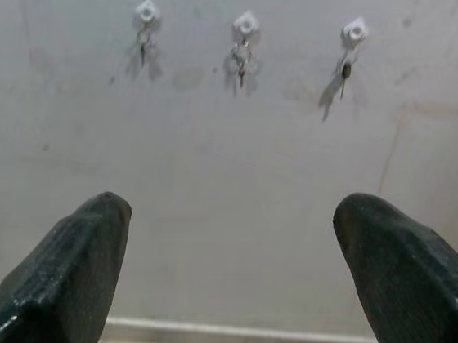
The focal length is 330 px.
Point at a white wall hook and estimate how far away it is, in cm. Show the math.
Position in the image: (248, 24)
Edge pixels: (240, 16), (253, 33)
Apparent size = √((253 - 240)² + (33 - 16)²) = 21 px
Physical size ≈ 4.4 cm
Distance = focal length × physical size / apparent size = 330 × 4.4 / 21 = 69.1 cm
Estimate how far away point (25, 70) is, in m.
0.796
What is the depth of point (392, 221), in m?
0.079
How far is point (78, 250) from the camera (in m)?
0.068
